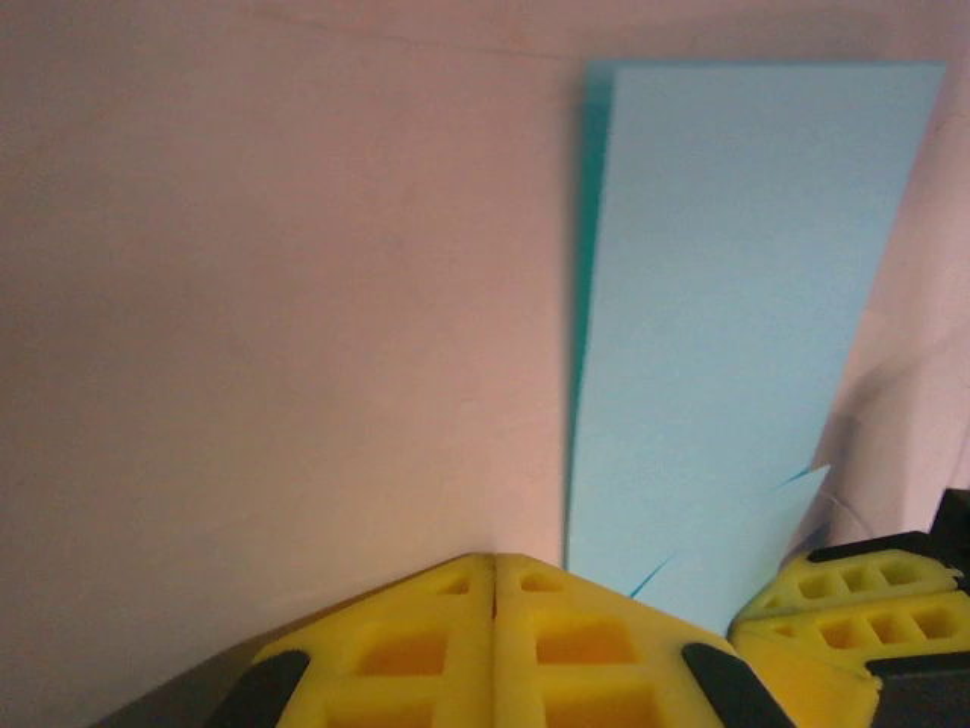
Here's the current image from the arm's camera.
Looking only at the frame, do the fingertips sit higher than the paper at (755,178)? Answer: No.
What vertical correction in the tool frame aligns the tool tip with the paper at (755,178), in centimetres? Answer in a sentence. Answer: You'd move 6 cm up.
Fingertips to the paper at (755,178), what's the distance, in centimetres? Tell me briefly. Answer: Estimated at 9 cm.
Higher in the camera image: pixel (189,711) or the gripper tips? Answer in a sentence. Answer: In the camera image, the gripper tips appear higher than pixel (189,711).
